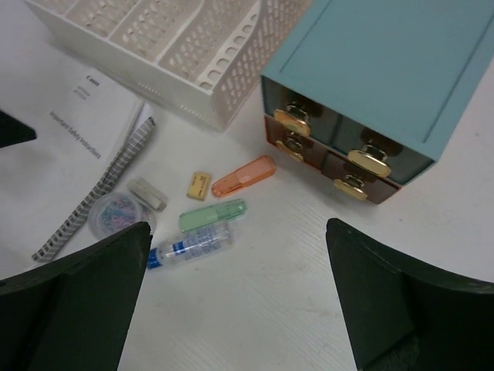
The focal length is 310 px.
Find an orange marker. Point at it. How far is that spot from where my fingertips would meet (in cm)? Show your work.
Where the fingertips would meet: pixel (237, 227), depth ≈ 14.9 cm
Orange marker: pixel (261, 168), depth ≈ 38.6 cm
Ahead = object depth - fingertip depth = 38.6 - 14.9 = 23.7 cm
Right of the fingertips ≈ 2.1 cm
Down from the fingertips ≈ -4.4 cm
Total distance = √(ahead² + right² + down²) = √(23.7² + 2.1² + (-4.4)²) = 24.2 cm
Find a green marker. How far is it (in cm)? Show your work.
Location: (227, 210)
Edges: (179, 223), (245, 206)
Apparent size = √((245 - 179)² + (223 - 206)²) = 68 px
True size ≈ 8.5 cm
Depth = focal length · true size / apparent size = 310 · 8.5 / 68 = 38.8 cm
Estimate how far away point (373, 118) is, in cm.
24.7
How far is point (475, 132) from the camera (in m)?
0.384
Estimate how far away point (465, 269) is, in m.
0.340
